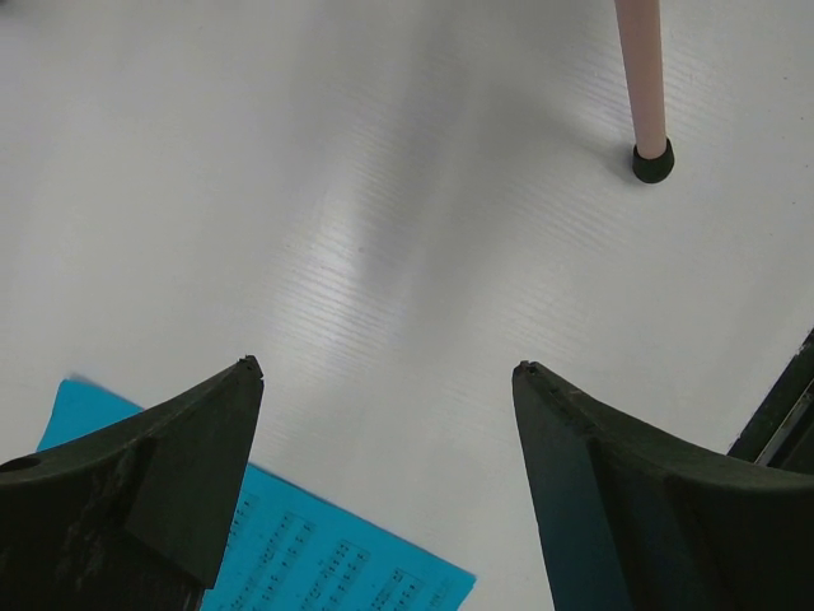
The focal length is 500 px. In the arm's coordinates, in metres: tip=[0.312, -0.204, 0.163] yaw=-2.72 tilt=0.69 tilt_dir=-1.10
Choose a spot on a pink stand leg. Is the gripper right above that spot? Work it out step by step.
Pink stand leg: at (640, 45)
Spot straight below the gripper: (409, 297)
Offset right in the image: about 0.087 m
Offset up in the image: about 0.107 m
Image right, in the arm's axes = (cos(yaw), sin(yaw)) = (cos(-2.72), sin(-2.72)) = (-0.912, -0.409)
Image up, in the arm's axes = (-sin(yaw), cos(yaw)) = (0.409, -0.912)
Move = offset right * image right + offset up * image up = 0.087 * (-0.912, -0.409) + 0.107 * (0.409, -0.912) = (-0.036, -0.133) m
Target = tip + move = (0.312, -0.204) + (-0.036, -0.133) = (0.276, -0.337) m
Length of the move = sqrt((-0.036)^2 + (-0.133)^2) = 0.138 m
Lined up (within 0.02 m)? 0.138 >= 0.02, so no
